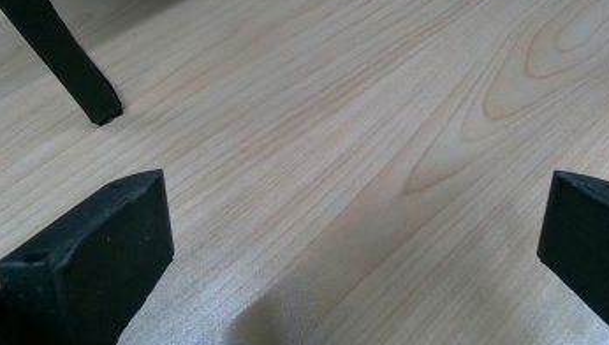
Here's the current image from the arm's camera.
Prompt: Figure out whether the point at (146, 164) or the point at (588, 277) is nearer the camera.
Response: The point at (588, 277) is nearer.

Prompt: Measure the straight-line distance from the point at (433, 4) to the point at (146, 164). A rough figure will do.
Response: Around 0.21m, point to point.

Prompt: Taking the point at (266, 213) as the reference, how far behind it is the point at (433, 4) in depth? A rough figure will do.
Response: 0.08m, approximately.

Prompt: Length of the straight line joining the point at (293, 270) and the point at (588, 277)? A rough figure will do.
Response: Somewhere around 0.10m.

